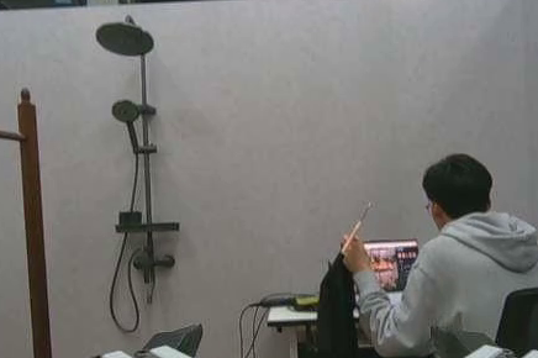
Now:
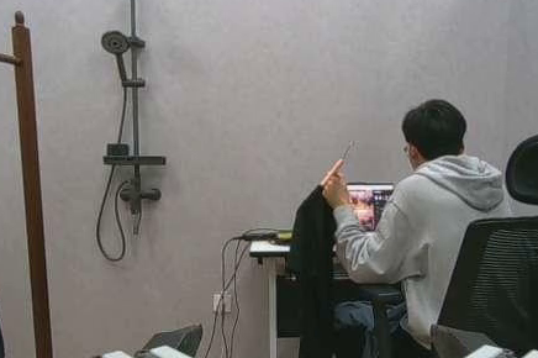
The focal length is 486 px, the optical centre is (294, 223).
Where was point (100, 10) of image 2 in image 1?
[111, 81]
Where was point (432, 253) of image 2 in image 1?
[466, 323]
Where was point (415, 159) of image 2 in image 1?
[439, 218]
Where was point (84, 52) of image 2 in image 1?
[96, 122]
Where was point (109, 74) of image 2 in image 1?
[120, 142]
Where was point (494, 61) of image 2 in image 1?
[513, 108]
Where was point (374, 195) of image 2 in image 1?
[397, 253]
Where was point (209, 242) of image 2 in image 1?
[225, 309]
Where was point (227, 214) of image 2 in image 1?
[244, 278]
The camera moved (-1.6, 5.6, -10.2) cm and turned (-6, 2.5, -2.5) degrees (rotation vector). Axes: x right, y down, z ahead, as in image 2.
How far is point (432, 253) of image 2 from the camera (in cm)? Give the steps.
Match in image 1: (466, 323)
Lens distortion: small
With the camera's turn undone = (466, 323) rotated by (6, -2.5, 2.5) degrees = (437, 277)
Shift in y = 277 - 253 = 24 px
Pixels from centre = 277 - 223 = 54 px
Depth = (focal length × move down - pixels from centre × move ahead) / shift = (486 × 5.6 - 54 × (-10.2)) / 24 = (2721.6 - (-550.8)) / 24 = 3272.4 / 24 = 136.3 cm
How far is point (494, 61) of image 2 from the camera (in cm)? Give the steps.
Match in image 1: (513, 108)
Lens distortion: small
With the camera's turn undone = (513, 108) rotated by (6, -2.5, 2.5) degrees = (500, 65)
Shift in x = 500 - 494 = 6 px, too small to triangulate
Estimated depth ≈ 237.8 cm
